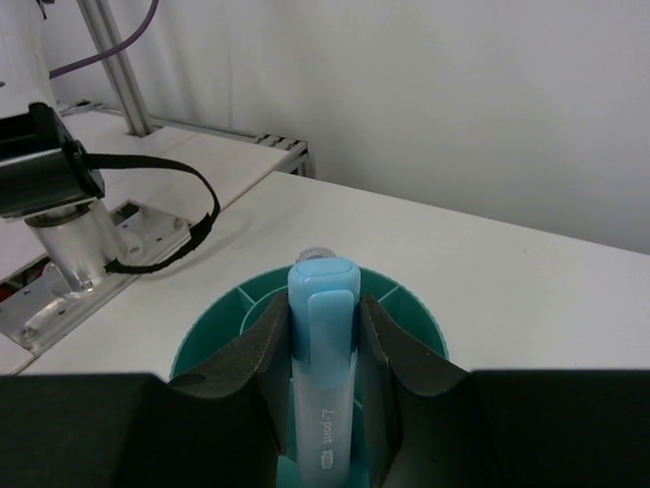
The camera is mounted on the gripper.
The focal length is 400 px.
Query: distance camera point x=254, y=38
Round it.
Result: 58 cm
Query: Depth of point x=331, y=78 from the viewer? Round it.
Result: 56 cm
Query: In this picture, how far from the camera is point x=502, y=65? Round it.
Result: 44 cm
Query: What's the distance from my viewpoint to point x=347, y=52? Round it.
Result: 52 cm
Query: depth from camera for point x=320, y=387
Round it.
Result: 14 cm
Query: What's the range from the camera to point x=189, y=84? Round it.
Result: 71 cm
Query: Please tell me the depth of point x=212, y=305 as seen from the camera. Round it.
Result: 24 cm
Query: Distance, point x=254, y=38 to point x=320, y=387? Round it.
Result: 58 cm
